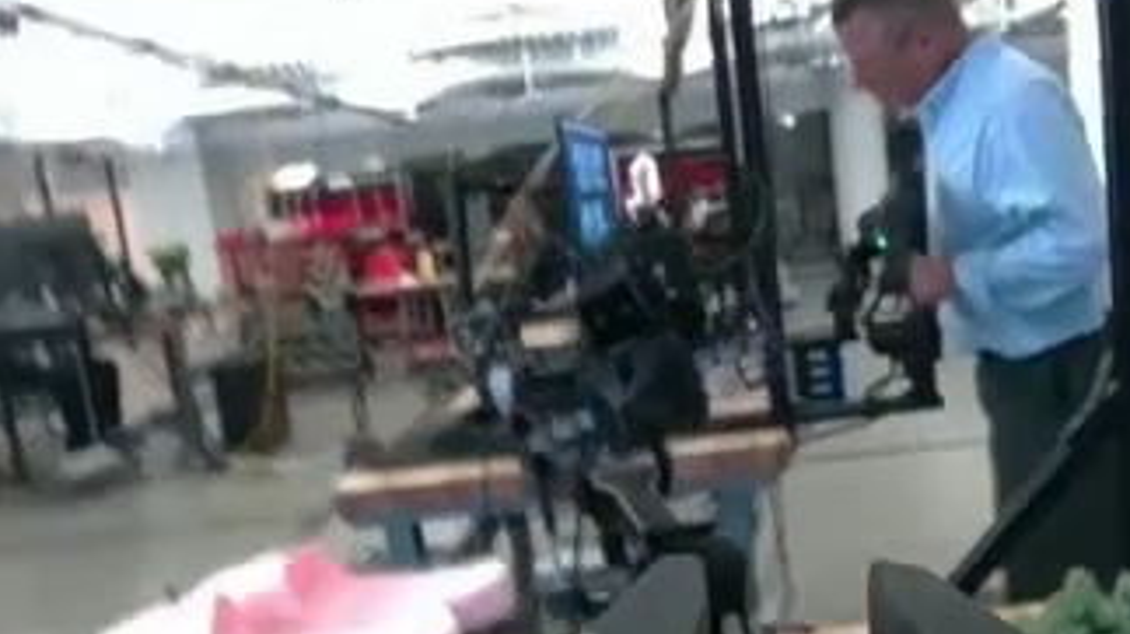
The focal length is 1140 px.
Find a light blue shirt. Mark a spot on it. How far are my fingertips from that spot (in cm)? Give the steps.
Where the fingertips would meet: at (806, 619), depth ~ 11.0 cm
Light blue shirt: at (1016, 187), depth ~ 180.5 cm
Ahead = object depth - fingertip depth = 180.5 - 11.0 = 169.5 cm
Right of the fingertips ~ 49.2 cm
Down from the fingertips ~ -39.0 cm
Distance = sqrt(ahead**2 + right**2 + down**2) = sqrt(169.5**2 + 49.2**2 + (-39.0)**2) = 180.8 cm
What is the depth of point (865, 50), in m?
2.018
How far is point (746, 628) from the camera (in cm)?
90.2
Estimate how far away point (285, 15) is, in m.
5.027
